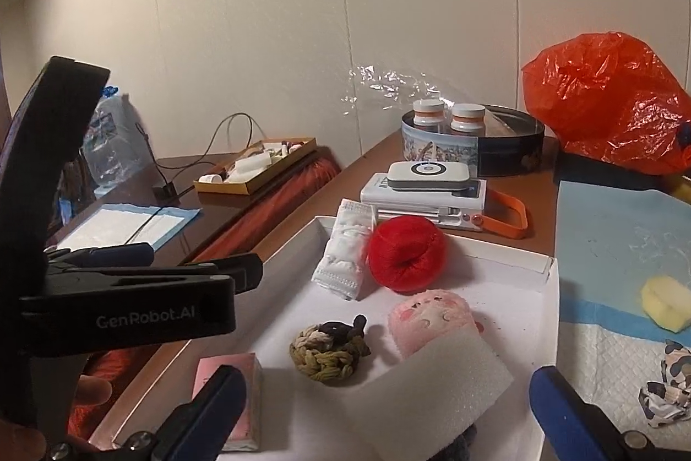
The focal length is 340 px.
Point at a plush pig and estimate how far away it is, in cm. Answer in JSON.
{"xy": [430, 324], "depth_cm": 22.7}
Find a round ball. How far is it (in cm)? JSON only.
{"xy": [406, 253], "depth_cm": 28.7}
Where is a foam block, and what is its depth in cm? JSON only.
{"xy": [435, 392], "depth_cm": 17.2}
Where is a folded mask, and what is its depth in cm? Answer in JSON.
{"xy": [343, 249], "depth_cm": 30.6}
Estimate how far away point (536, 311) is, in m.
0.282
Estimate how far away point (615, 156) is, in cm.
40.6
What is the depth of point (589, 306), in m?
0.279
